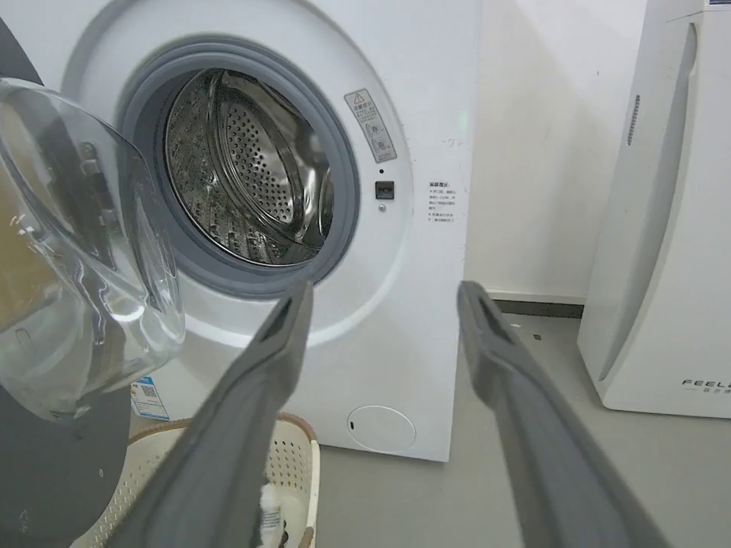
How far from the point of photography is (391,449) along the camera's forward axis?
0.625 meters

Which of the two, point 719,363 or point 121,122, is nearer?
point 121,122

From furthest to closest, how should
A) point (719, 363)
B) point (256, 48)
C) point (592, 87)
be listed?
point (592, 87), point (719, 363), point (256, 48)

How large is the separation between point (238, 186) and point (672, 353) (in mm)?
936

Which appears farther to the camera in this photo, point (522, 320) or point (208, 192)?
point (522, 320)

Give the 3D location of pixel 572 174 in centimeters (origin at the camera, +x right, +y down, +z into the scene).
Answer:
(47.0, -22.6, 82.7)

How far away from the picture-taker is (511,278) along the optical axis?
97.6 cm

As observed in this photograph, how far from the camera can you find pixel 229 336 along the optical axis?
59.7cm

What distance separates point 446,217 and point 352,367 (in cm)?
26.8

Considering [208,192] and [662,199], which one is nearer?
[662,199]

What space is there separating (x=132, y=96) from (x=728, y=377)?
3.283 ft

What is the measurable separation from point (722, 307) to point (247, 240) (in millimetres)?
879

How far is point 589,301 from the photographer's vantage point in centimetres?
78.9

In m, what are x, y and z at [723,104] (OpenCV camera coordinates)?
(0.457, -0.217, 0.442)

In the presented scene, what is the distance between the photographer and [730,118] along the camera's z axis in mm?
445

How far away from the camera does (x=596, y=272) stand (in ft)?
2.455

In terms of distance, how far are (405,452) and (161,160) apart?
0.596 metres

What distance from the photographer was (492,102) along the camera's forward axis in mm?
805

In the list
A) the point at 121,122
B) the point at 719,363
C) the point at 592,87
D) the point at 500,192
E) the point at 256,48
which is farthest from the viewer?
the point at 500,192

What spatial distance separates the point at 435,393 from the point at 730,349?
19.56 inches

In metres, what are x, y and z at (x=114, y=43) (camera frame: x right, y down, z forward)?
(-0.296, -0.272, 0.439)

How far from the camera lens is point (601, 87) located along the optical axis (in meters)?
0.740

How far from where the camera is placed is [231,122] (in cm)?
83.9
